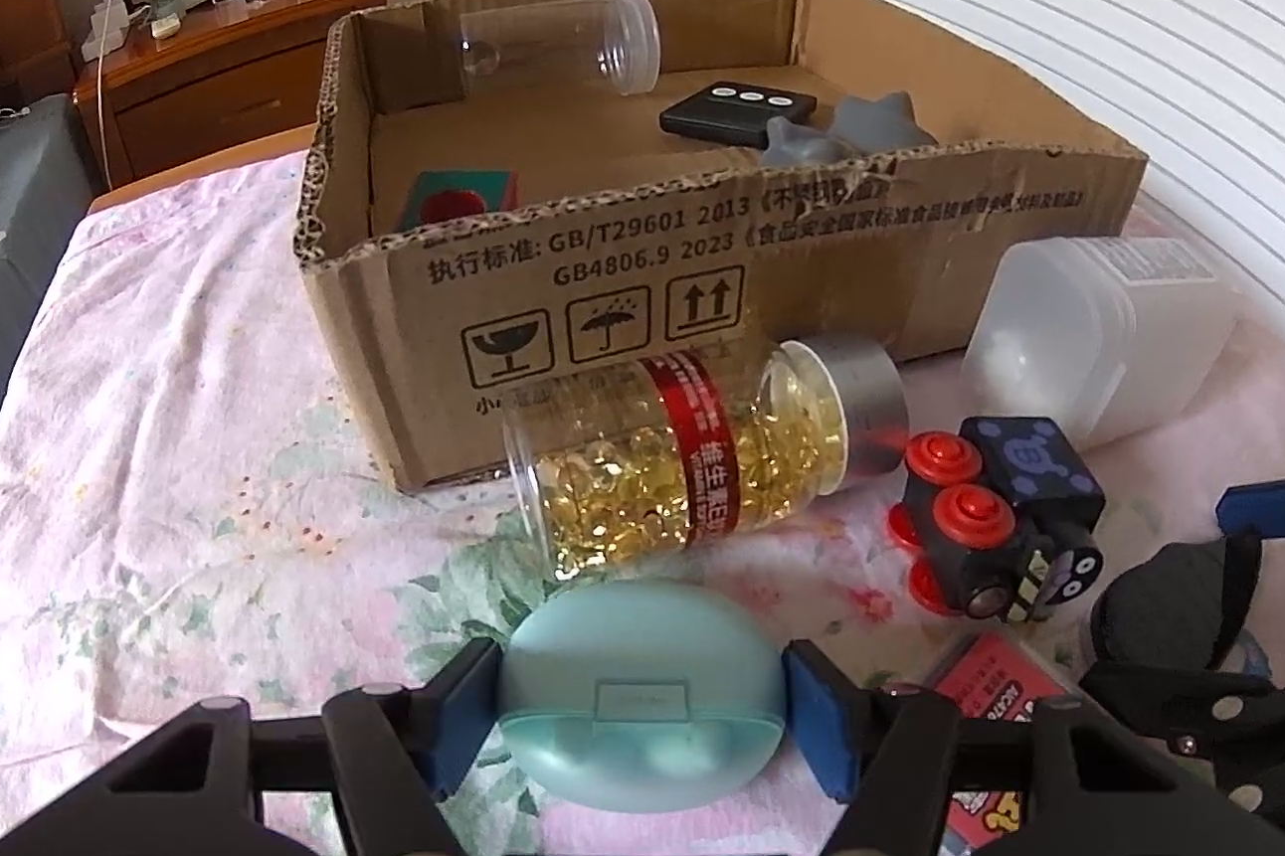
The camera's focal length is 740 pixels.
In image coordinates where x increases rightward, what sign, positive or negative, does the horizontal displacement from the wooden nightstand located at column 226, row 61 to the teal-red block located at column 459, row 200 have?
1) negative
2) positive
2)
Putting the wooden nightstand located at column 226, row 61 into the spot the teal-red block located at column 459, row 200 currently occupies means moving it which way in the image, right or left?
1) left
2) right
2)
